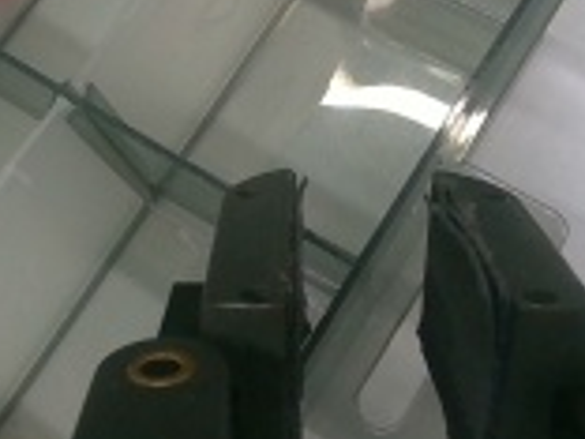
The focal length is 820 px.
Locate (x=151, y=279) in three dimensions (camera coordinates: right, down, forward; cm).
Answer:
(-2.6, 1.1, 15.0)

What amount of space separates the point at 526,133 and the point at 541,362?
8.4 centimetres

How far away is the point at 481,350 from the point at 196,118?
91 millimetres

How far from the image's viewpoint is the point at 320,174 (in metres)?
0.151

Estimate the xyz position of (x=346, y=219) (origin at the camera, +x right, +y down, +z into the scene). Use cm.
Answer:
(1.0, 0.0, 14.8)

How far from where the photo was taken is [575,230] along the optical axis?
14.2 cm

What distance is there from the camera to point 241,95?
0.516 ft

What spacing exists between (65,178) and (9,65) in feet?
0.060

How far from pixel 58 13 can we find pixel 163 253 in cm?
5.8

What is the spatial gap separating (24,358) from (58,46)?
2.53 inches

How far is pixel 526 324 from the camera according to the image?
71mm

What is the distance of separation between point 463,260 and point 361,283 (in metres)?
0.014

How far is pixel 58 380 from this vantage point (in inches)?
5.78

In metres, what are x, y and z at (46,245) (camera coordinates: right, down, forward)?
(-0.039, 0.004, 0.131)

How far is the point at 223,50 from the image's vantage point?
0.489 ft

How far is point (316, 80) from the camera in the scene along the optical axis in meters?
0.156

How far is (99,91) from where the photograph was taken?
0.392 feet

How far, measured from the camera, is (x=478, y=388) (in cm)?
7.8
